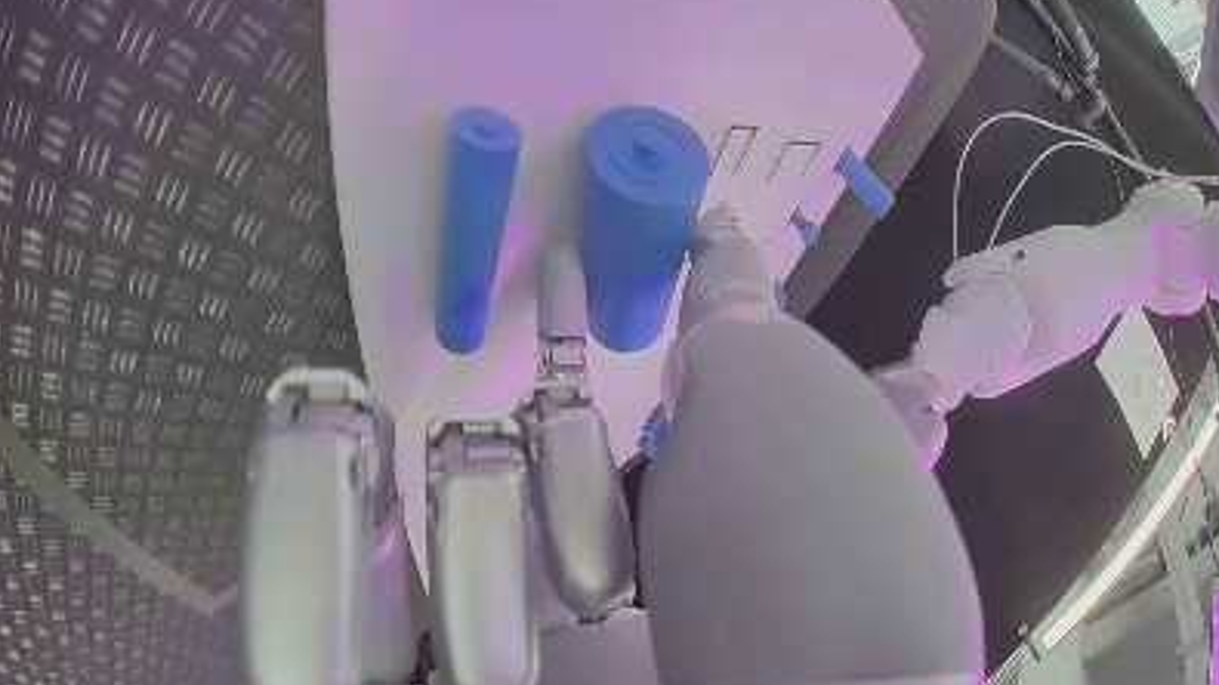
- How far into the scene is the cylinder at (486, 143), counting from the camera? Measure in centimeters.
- Roughly 7.2 centimeters from the viewpoint.
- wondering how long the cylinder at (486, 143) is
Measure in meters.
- Roughly 0.050 meters.
